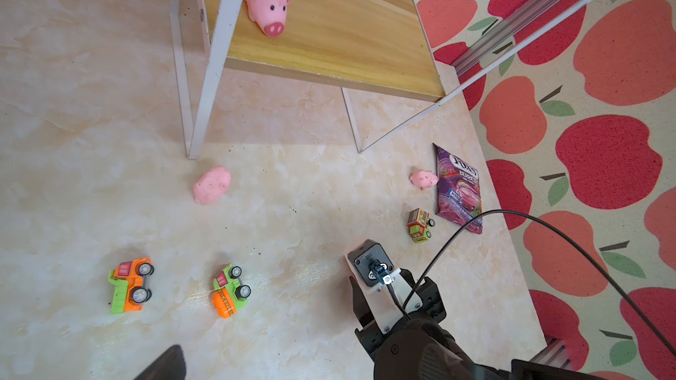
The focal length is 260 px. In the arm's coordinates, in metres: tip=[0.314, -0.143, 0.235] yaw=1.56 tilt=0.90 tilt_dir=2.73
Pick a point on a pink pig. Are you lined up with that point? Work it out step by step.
Pink pig: pixel (263, 11)
Spot straight below the gripper: (213, 324)
Gap right in the image ≈ -0.012 m, ignoring height (the point only appears right of the landing spot because of the viewpoint)
Gap up in the image ≈ 0.217 m
Image right, in the arm's axes = (cos(yaw), sin(yaw)) = (cos(1.56), sin(1.56)) = (0.011, 1.000)
Image up, in the arm's axes = (-sin(yaw), cos(yaw)) = (-1.000, 0.011)
Move = gap right × image right + gap up × image up = -0.012 × (0.011, 1.000) + 0.217 × (-1.000, 0.011) = (-0.217, -0.010) m
New position = tip + move = (0.314, -0.143) + (-0.217, -0.010) = (0.097, -0.153) m
Distance to move = √((-0.217)² + (-0.010)²) = 0.217 m
Lined up (within 0.02 m)? 0.217 ≥ 0.02, so no
